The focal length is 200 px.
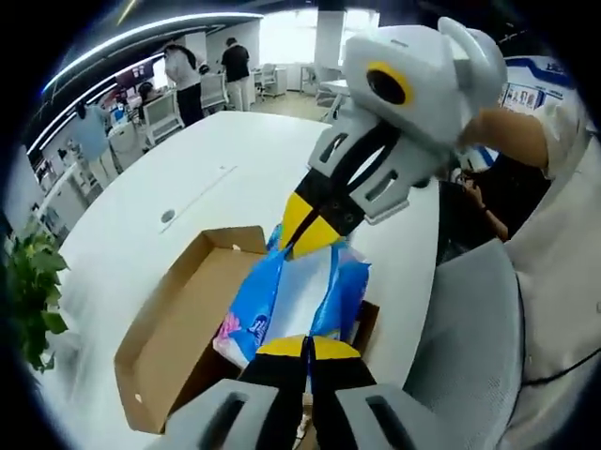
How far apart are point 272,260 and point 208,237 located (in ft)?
0.752

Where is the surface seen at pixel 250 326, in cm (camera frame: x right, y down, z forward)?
(-4.2, 5.8, 12.6)

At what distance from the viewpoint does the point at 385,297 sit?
0.314m

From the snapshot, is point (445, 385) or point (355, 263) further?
point (445, 385)

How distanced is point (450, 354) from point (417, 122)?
34.7 cm

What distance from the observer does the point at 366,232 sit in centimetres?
39.3

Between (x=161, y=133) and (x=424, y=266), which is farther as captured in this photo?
(x=161, y=133)

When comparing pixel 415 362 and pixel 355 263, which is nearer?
pixel 355 263

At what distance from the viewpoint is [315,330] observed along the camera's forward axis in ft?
0.392

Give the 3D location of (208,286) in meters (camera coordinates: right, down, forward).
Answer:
(-0.144, 0.060, 0.253)

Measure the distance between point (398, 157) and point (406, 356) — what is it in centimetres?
29.5

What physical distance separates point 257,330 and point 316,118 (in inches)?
121.51

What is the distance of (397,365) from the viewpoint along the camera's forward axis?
24.6cm

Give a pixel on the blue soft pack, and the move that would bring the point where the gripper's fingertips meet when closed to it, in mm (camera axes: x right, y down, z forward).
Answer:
(293, 295), offset (-9, -13, 17)

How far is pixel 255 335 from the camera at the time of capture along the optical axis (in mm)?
122

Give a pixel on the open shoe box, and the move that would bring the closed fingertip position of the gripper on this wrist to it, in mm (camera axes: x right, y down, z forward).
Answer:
[174,323], offset (-196, 67, 99)

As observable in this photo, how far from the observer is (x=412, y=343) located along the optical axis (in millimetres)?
266

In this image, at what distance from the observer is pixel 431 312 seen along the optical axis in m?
0.317

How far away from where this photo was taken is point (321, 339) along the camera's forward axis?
0.327ft
